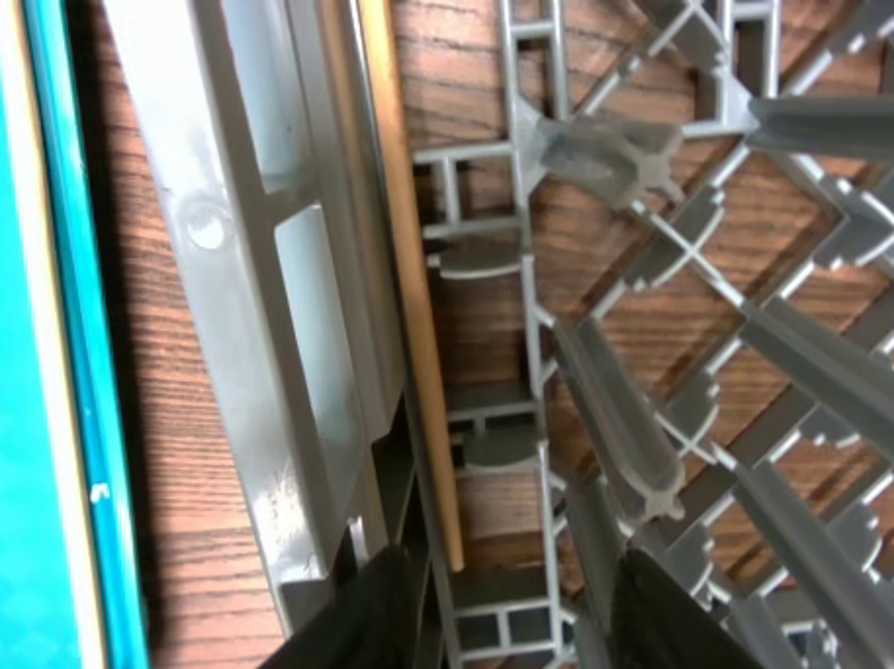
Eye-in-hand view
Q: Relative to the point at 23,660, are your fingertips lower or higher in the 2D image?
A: higher
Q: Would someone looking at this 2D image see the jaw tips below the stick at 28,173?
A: yes
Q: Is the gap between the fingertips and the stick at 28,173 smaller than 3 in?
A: no
